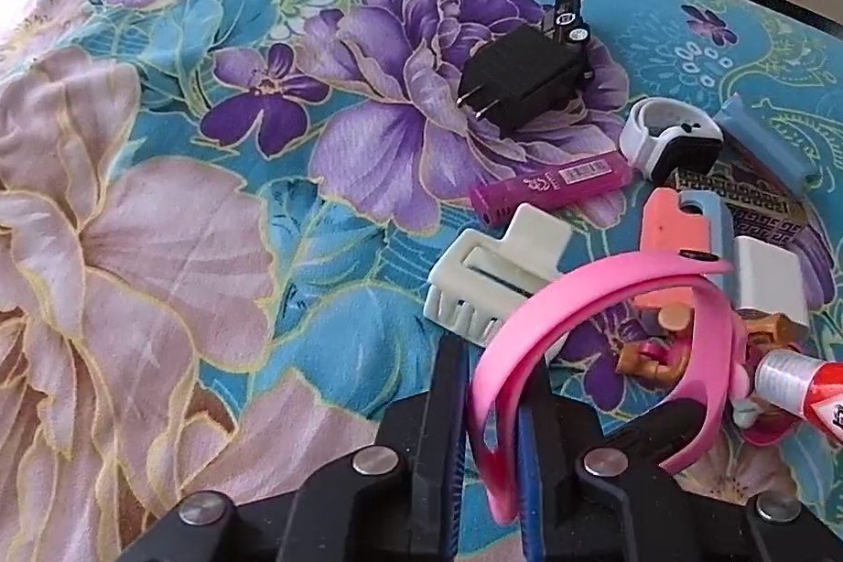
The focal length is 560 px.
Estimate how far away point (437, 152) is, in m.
0.263
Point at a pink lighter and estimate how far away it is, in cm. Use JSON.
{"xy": [566, 184], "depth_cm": 25.3}
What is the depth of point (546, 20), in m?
0.321
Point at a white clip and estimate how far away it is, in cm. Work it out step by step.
Pixel: (484, 275)
Endpoints: (438, 323), (551, 215)
Apparent span = sqrt((551 - 438)^2 + (323 - 215)^2) = 156 px
Actual span ≈ 5.8 cm
Depth = focal length * actual span / apparent span = 560 * 5.8 / 156 = 20.8 cm
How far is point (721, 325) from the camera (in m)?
0.104
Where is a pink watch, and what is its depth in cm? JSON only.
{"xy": [601, 284], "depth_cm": 10.2}
